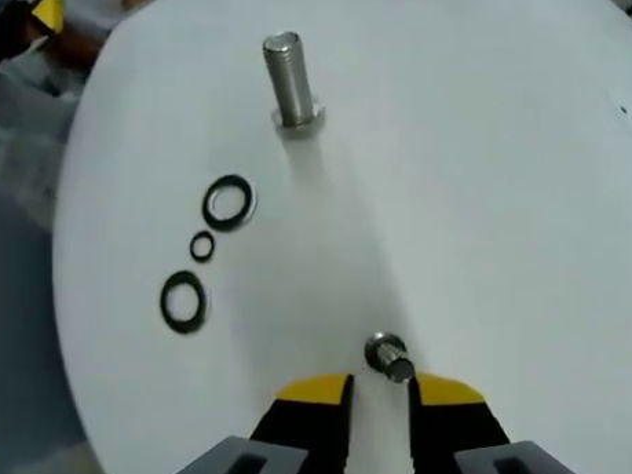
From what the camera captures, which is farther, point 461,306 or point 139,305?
point 139,305

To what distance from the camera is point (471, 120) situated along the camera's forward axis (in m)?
0.16

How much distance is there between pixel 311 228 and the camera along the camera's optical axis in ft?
0.51

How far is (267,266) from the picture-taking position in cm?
15.2

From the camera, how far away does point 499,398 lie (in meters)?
0.12

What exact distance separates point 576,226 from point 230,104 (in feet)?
0.82

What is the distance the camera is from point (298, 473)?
4.9 cm

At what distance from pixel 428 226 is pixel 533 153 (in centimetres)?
9.9

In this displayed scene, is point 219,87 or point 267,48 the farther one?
point 219,87

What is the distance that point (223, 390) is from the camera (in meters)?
0.14

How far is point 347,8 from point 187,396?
325 mm

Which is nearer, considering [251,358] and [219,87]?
[251,358]

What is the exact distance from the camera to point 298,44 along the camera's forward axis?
0.372ft

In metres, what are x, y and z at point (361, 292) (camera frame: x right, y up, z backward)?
(0.022, -0.028, -0.142)

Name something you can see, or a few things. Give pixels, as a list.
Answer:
- small upright steel bolt (388, 357)

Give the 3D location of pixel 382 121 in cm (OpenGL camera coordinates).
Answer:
(3.9, 7.2, -16.9)

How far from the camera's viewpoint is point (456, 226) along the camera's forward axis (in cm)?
14.5

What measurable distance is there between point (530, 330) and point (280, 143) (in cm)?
18.2
